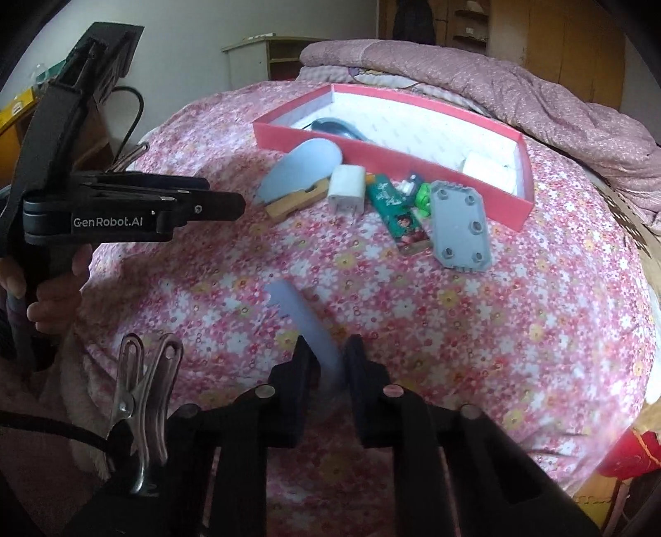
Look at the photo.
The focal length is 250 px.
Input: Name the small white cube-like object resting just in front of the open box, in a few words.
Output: a white charger
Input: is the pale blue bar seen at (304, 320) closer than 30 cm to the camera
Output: Yes
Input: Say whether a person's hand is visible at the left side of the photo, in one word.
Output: Yes
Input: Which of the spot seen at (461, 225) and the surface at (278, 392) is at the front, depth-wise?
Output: The surface at (278, 392)
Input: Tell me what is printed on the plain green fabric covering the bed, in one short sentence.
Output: The fabric is not plain green; it is pink with a floral print.
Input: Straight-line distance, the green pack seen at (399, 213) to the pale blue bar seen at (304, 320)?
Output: Around 10.2 cm
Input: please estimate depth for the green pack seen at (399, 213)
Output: Around 16.8 cm
